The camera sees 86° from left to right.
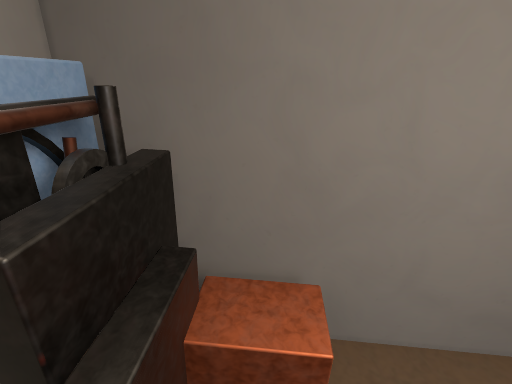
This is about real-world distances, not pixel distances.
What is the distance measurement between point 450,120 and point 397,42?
1.649ft

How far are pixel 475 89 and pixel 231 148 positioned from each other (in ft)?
4.275

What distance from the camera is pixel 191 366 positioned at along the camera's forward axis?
1405mm

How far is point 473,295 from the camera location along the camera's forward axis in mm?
1867

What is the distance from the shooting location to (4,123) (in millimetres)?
832

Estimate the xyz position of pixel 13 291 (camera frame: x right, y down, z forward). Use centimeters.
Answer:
(-59.3, 24.3, 67.0)

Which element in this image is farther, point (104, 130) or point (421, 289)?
point (421, 289)

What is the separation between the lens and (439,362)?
198.4cm

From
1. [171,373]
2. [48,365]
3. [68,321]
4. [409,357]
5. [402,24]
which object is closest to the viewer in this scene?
[48,365]

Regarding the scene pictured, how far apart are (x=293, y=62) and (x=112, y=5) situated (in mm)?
956

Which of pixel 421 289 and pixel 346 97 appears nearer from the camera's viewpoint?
pixel 346 97

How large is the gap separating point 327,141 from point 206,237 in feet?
3.291

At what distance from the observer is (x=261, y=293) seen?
5.449ft

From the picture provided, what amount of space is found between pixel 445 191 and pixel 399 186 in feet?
0.870

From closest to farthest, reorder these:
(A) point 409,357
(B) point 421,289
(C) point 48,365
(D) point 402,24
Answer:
1. (C) point 48,365
2. (D) point 402,24
3. (B) point 421,289
4. (A) point 409,357

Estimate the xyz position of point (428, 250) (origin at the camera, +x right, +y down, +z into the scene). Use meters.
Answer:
(1.110, 0.376, 1.763)

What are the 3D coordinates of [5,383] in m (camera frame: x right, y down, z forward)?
(-0.748, 0.572, 0.819)

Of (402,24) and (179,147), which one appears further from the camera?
(179,147)

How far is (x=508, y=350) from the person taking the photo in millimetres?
2027

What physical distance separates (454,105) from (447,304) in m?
1.363

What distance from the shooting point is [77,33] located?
4.739 ft

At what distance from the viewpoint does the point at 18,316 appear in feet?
2.294

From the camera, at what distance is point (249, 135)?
1.575 m
